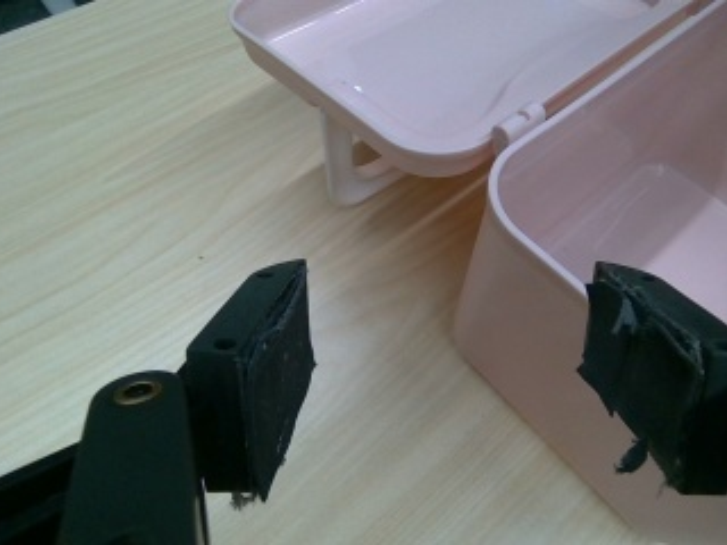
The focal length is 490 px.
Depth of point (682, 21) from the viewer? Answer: 8.9 inches.
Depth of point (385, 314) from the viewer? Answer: 10.9 inches.
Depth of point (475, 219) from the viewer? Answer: 12.0 inches.
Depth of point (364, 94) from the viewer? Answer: 8.9 inches.
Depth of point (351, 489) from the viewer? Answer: 9.2 inches.
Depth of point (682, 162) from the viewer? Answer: 12.1 inches.
